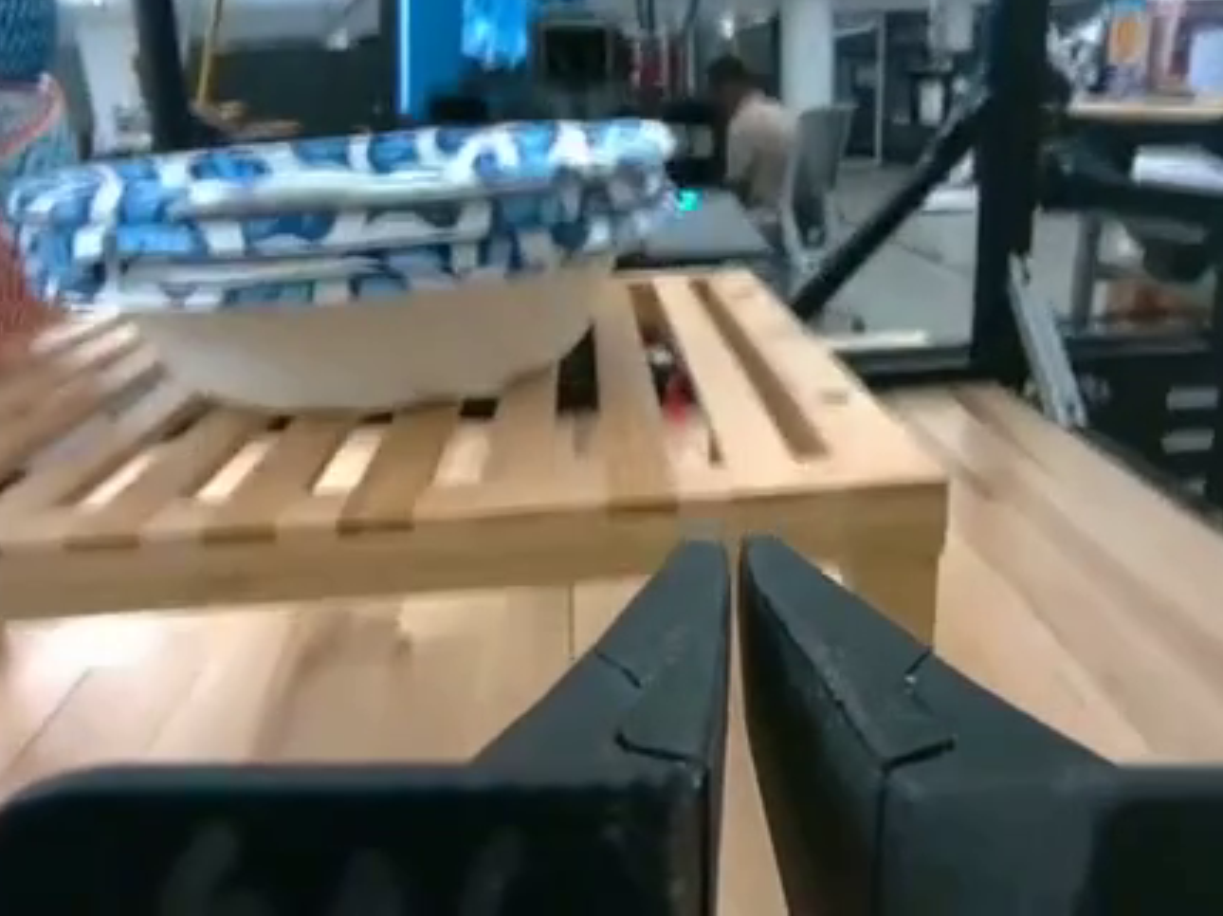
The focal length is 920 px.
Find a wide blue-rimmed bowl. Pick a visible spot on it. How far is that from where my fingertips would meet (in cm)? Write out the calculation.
Where the fingertips would meet: at (733, 574), depth ≈ 11.0 cm
Wide blue-rimmed bowl: at (328, 220), depth ≈ 19.3 cm
Ahead = object depth - fingertip depth = 19.3 - 11.0 = 8.3 cm
Right of the fingertips ≈ -7.7 cm
Down from the fingertips ≈ -6.0 cm
Distance = √(ahead² + right² + down²) = √(8.3² + (-7.7)² + (-6.0)²) = 12.8 cm
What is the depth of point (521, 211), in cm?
20.9
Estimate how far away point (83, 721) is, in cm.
39.7
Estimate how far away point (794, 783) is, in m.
0.08
